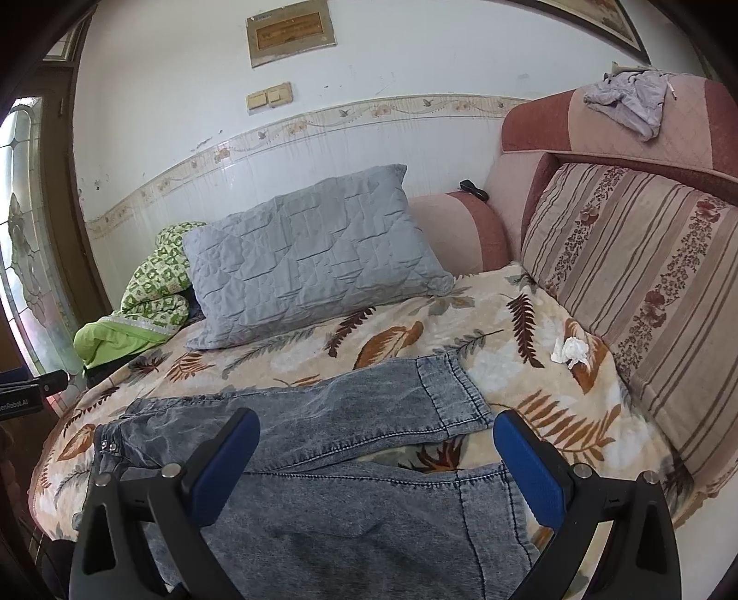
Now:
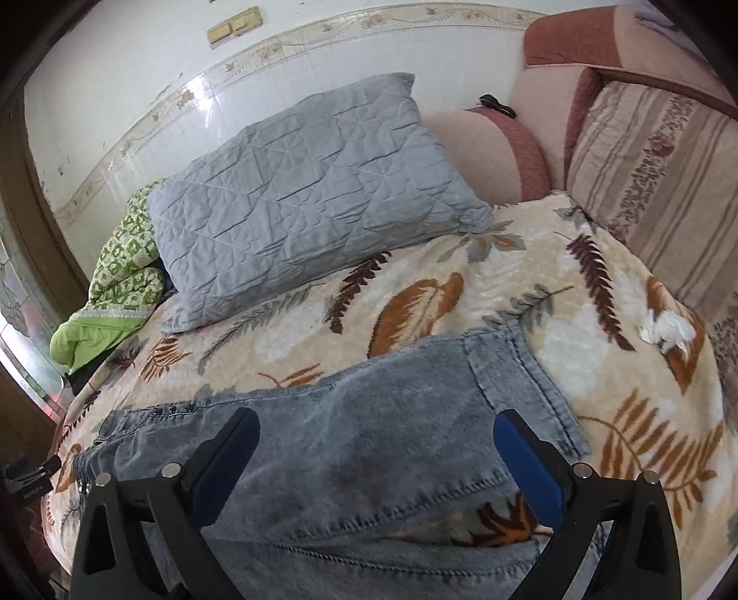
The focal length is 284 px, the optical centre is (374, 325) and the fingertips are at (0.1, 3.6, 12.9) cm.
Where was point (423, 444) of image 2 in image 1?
[382, 406]
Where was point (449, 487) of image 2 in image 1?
[396, 429]
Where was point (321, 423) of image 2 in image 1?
[320, 400]
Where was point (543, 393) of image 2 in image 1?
[465, 389]
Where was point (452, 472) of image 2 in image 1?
[399, 422]
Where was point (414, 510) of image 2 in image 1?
[374, 439]
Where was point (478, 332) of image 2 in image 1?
[426, 355]
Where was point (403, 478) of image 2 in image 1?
[369, 421]
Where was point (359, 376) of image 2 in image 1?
[346, 375]
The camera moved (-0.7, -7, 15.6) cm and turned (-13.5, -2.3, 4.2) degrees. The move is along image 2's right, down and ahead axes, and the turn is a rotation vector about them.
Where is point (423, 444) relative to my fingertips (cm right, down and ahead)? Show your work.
Match in image 1: (382, 406)
Lens distortion: small
Without the rotation = (382, 406) rotated by (13.5, 2.3, -4.2) degrees = (396, 336)
Parallax in y = 336 - 444 = -108 px
Pixels from centre = 336 - 325 = 11 px
Depth = (focal length × move down - pixels from centre × move ahead) / parallax = (284 × (-7) - 11 × 15.6) / (-108) = (-1988 - 171.6) / (-108) = -2159.6 / (-108) = 20.0 cm
Right of the camera ≈ 3.7 cm
Down from the camera ≈ 9.0 cm
From the fingertips = (right, down, depth) - fingertips = (3.7, 9.0, 20.0) - (0.1, 3.6, 12.9) = (3.6, 5.4, 7.1) cm
Between the fingers? no
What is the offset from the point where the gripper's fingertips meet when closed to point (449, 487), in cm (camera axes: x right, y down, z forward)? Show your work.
Match in image 1: (396, 429)
Lens distortion: too large to triangulate
Estimated depth ≈ 16.7 cm
Right of the camera ≈ 5.2 cm
Down from the camera ≈ 11.1 cm
From the fingertips = (right, down, depth) - fingertips = (5.2, 11.1, 16.7) - (0.1, 3.6, 12.9) = (5.1, 7.5, 3.8) cm
Between the fingers? no
